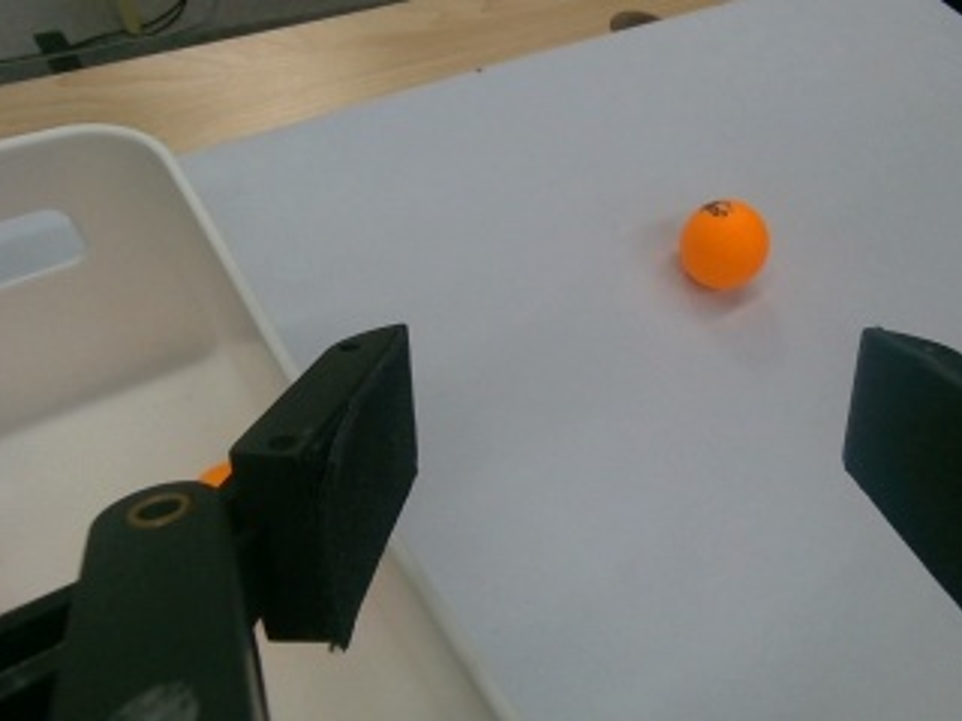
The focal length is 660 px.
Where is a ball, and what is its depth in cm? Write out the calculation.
Position in the image: (726, 241)
Edge pixels: (724, 199), (724, 295)
Span in the image = 295 - 199 = 96 px
Physical span ~ 4.3 cm
Depth = focal length * physical span / span in the image = 660 * 4.3 / 96 = 29.6 cm
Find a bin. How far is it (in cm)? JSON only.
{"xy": [64, 181], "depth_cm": 17.7}
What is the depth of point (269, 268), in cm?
27.5
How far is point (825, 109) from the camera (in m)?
0.407
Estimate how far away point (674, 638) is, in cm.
22.4
